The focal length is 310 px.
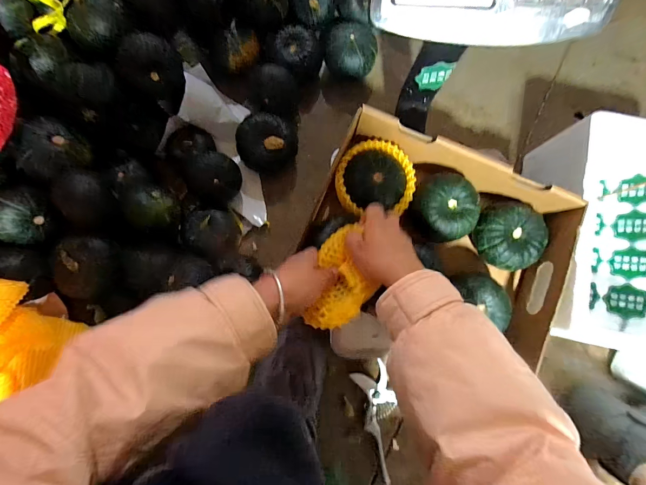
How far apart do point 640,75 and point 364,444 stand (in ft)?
3.07

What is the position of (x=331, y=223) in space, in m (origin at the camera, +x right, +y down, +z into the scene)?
(0.011, -0.025, 0.429)

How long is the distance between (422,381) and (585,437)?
47.8 cm

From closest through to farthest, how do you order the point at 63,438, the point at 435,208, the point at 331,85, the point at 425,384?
the point at 63,438 → the point at 425,384 → the point at 435,208 → the point at 331,85

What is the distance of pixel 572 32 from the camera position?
318 millimetres

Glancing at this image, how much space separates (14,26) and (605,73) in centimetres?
110.7

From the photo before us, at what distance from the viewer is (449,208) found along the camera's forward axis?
0.44 meters

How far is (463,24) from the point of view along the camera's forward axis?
12.93 inches

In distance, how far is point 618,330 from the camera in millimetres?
538

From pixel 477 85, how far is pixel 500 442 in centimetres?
62.7

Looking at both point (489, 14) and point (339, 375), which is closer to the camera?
point (489, 14)

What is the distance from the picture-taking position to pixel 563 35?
0.32 m

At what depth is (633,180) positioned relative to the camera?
548 millimetres

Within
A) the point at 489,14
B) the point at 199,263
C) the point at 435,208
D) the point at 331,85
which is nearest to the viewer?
the point at 489,14

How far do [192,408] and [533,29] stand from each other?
1.538 ft

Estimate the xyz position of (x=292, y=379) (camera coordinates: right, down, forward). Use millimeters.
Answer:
(-43, 194, 445)

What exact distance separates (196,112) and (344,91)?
282mm

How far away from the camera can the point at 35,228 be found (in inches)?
17.73

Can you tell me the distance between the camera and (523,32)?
1.052 feet

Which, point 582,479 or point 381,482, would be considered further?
point 381,482

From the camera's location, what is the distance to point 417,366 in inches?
10.35

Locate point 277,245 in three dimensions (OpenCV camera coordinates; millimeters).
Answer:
(-84, 6, 584)

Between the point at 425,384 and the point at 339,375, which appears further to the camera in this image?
the point at 339,375
